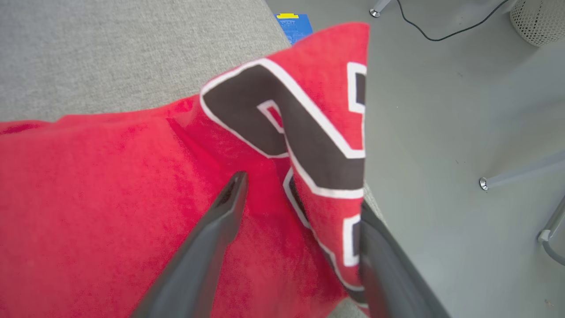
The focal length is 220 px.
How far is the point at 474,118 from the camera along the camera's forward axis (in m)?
0.788

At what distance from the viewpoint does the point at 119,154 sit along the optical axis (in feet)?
0.390

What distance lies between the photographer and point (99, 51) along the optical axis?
0.138 metres

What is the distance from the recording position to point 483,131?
0.778m

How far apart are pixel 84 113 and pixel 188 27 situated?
0.098 m

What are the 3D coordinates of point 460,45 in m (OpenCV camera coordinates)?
(0.773, -0.484, 0.903)

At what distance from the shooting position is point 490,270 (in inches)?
24.38

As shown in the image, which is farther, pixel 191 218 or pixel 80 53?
pixel 80 53

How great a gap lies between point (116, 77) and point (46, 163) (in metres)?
0.064

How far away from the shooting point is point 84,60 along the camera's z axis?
0.133 m

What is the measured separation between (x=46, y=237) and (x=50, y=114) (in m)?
0.069

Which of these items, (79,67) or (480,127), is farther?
(480,127)

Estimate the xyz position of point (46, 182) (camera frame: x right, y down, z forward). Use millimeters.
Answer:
(-121, 13, 105)

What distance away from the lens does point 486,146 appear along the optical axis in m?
0.759

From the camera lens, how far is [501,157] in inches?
29.64

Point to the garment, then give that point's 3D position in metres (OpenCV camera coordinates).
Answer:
(111, 199), at (-0.089, 0.022, 0.110)

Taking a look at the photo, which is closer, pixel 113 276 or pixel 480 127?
pixel 113 276
